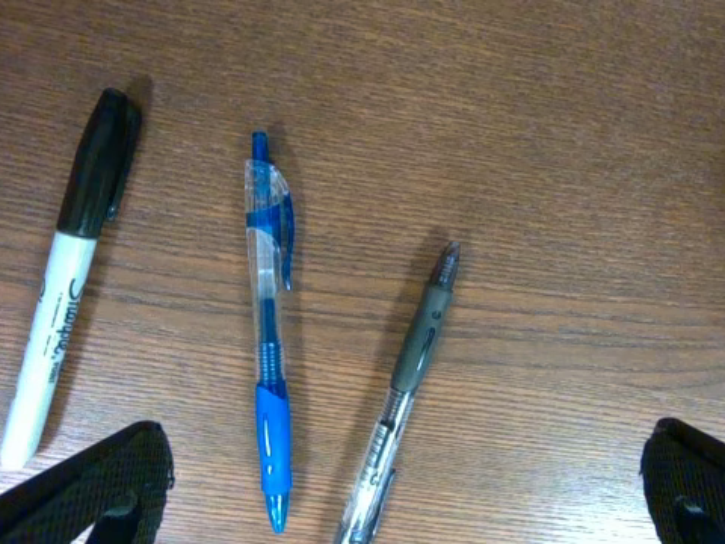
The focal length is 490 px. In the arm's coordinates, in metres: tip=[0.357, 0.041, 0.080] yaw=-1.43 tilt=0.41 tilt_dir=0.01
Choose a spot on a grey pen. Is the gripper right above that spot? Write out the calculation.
Grey pen: at (407, 380)
Where the gripper would land: (399, 354)
Error right in the picture ≈ 0.003 m
Error up in the picture ≈ -0.009 m
Picture right, in the arm's axes = (cos(yaw), sin(yaw)) = (cos(-1.43), sin(-1.43)) = (0.140, -0.990)
Picture up, in the arm's axes = (-sin(yaw), cos(yaw)) = (0.990, 0.140)
Move = error right × picture right + error up × picture up = 0.003 × (0.140, -0.990) + (-0.009) × (0.990, 0.140) = (-0.008, -0.004) m
Target = tip + move = (0.357, 0.041) + (-0.008, -0.004) = (0.349, 0.037) m
Length of the move = √((-0.008)² + (-0.004)²) = 0.009 m
Lined up (within 0.02 m)? 0.009 < 0.02, so yes
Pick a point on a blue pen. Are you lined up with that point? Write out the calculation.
Blue pen: at (271, 333)
Where the gripper would land: (399, 354)
Error right in the picture ≈ -0.045 m
Error up in the picture ≈ 0.007 m
Picture right, in the arm's axes = (cos(yaw), sin(yaw)) = (cos(-1.43), sin(-1.43)) = (0.140, -0.990)
Picture up, in the arm's axes = (-sin(yaw), cos(yaw)) = (0.990, 0.140)
Move = error right × picture right + error up × picture up = -0.045 × (0.140, -0.990) + 0.007 × (0.990, 0.140) = (0.001, 0.046) m
Target = tip + move = (0.357, 0.041) + (0.001, 0.046) = (0.358, 0.087) m
Length of the move = √(0.001² + 0.046²) = 0.046 m
Lined up (within 0.02 m)? 0.046 ≥ 0.02, so no
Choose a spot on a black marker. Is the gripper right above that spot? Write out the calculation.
Black marker: at (71, 280)
Where the gripper would land: (399, 354)
Error right in the picture ≈ -0.110 m
Error up in the picture ≈ 0.026 m
Picture right, in the arm's axes = (cos(yaw), sin(yaw)) = (cos(-1.43), sin(-1.43)) = (0.140, -0.990)
Picture up, in the arm's axes = (-sin(yaw), cos(yaw)) = (0.990, 0.140)
Move = error right × picture right + error up × picture up = -0.110 × (0.140, -0.990) + 0.026 × (0.990, 0.140) = (0.010, 0.113) m
Target = tip + move = (0.357, 0.041) + (0.010, 0.113) = (0.367, 0.154) m
Length of the move = √(0.010² + 0.113²) = 0.113 m
Lined up (within 0.02 m)? 0.113 ≥ 0.02, so no
